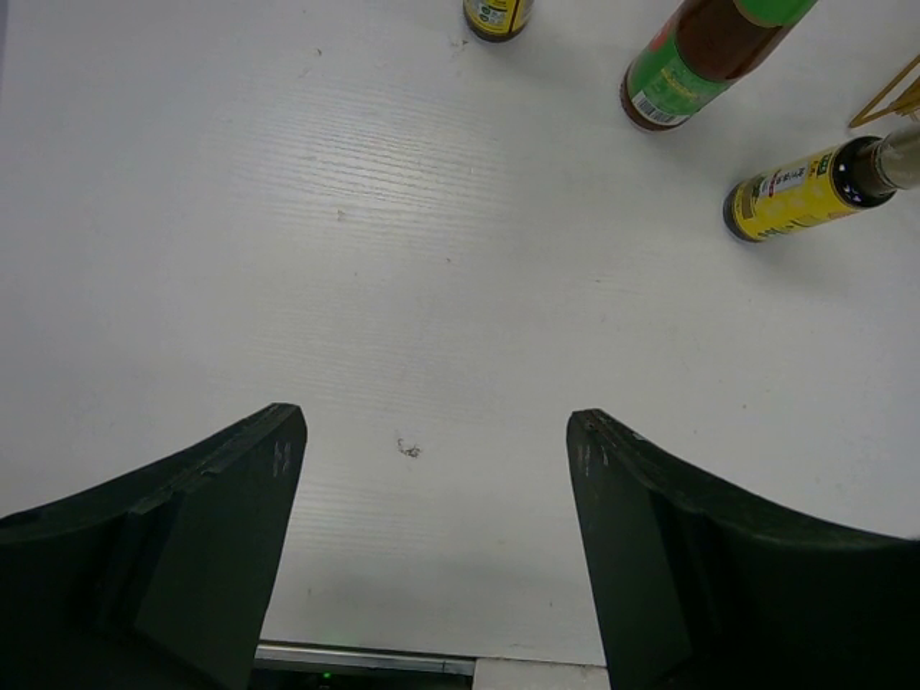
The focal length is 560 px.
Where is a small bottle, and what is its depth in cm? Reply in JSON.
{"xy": [841, 180], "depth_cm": 28.1}
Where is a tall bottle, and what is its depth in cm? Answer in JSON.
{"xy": [713, 42], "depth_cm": 27.5}
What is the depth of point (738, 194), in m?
0.368
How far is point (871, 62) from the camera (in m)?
0.388
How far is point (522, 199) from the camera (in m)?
0.374
